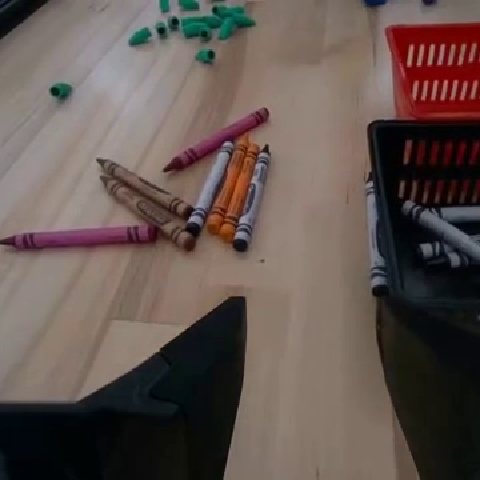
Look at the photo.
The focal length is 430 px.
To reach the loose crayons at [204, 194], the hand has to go left.
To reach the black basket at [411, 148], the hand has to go right.
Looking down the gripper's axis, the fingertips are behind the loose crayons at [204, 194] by sixteen centimetres.
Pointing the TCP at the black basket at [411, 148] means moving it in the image up.
